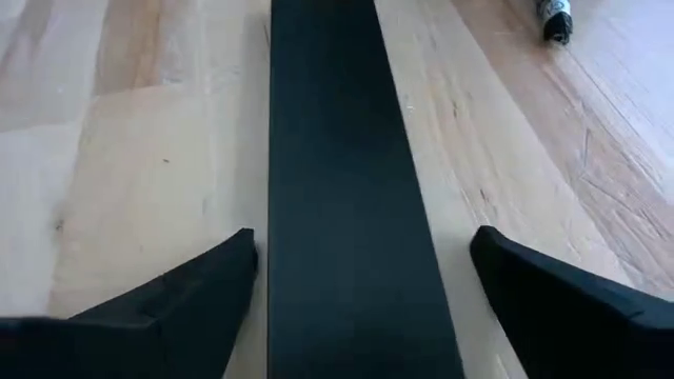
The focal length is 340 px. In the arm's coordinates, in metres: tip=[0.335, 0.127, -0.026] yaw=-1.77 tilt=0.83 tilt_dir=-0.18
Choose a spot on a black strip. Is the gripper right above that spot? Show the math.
Black strip: pixel (353, 211)
Going straight down, the gripper lands at: (370, 248)
Offset right in the picture ≈ -0.005 m
Offset up in the picture ≈ 0.005 m
Picture right, in the arm's axes = (cos(yaw), sin(yaw)) = (cos(-1.77), sin(-1.77)) = (-0.198, -0.980)
Picture up, in the arm's axes = (-sin(yaw), cos(yaw)) = (0.980, -0.198)
Move = offset right · picture right + offset up · picture up = -0.005 · (-0.198, -0.980) + 0.005 · (0.980, -0.198) = (0.006, 0.004) m
New position = tip + move = (0.335, 0.127) + (0.006, 0.004) = (0.341, 0.131) m
Distance to move = √(0.006² + 0.004²) = 0.007 m
Lined up (within 0.02 m)? 0.007 < 0.02, so yes
